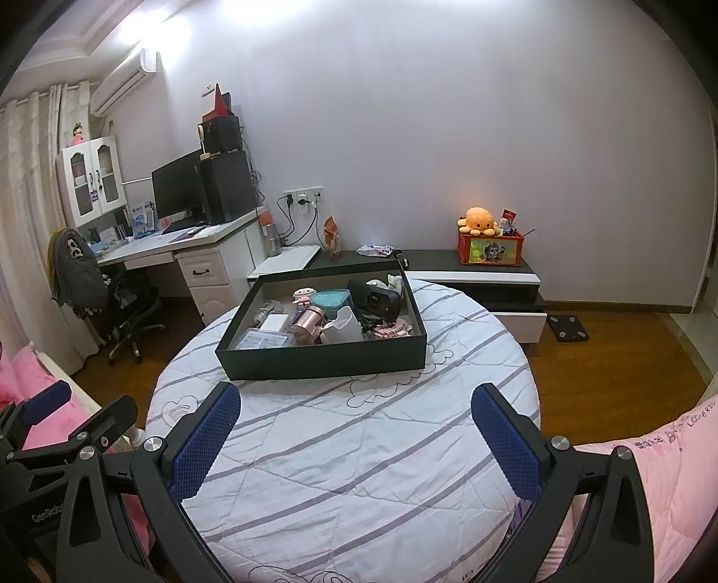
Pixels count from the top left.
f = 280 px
What's the depth to point (175, 339) in m?
=> 1.70 metres
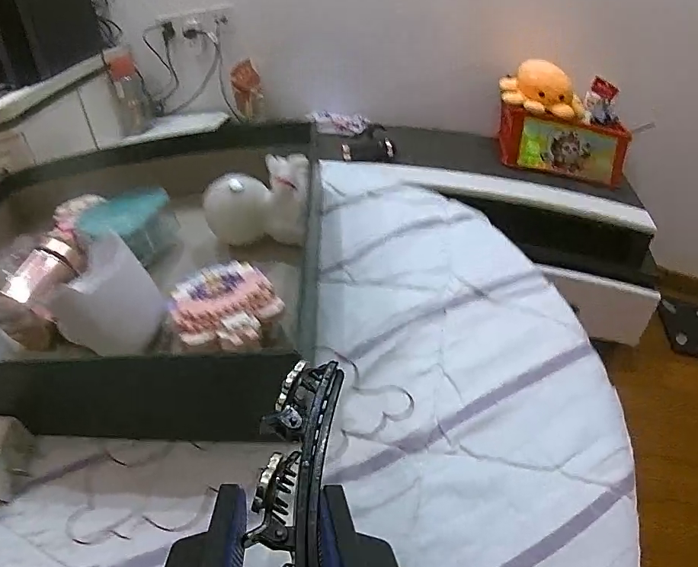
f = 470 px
What's the depth to point (482, 194) in m?
=> 1.02 metres
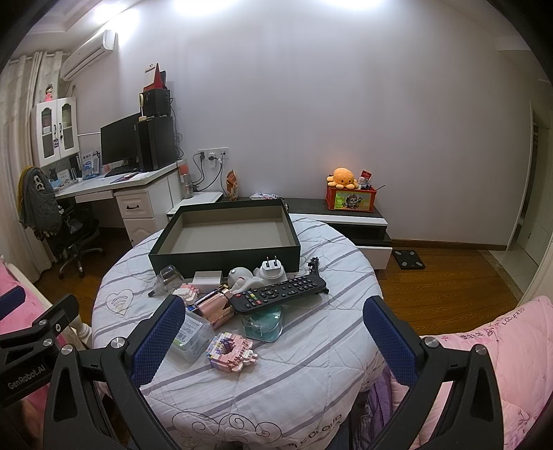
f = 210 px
What's the depth to point (269, 104) in m?
=> 1.28 metres
